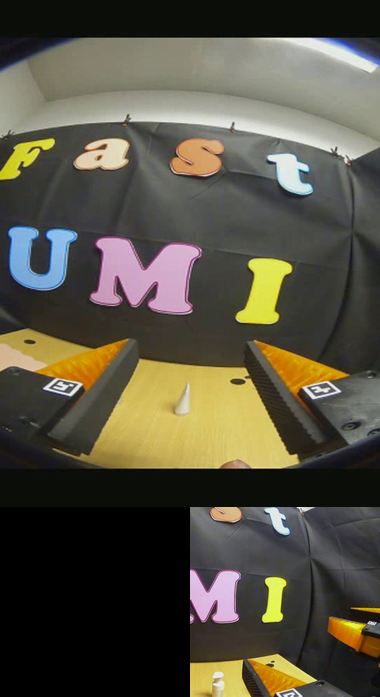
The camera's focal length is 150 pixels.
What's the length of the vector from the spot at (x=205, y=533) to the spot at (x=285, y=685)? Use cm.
82.0 centimeters
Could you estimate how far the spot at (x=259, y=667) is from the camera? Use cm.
12.8 centimeters
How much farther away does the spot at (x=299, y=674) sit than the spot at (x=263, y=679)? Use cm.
68.2 centimeters
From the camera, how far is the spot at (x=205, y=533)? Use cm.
62.2 centimeters
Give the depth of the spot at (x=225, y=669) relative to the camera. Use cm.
74.0 centimeters
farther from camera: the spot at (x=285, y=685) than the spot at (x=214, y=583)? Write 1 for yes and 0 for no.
0
